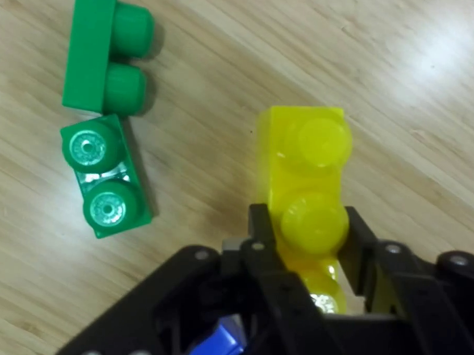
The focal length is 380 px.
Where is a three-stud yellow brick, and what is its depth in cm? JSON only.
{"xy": [309, 174], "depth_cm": 15.7}
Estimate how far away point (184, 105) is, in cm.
22.7
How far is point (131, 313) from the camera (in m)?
0.092
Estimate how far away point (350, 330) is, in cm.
9.1
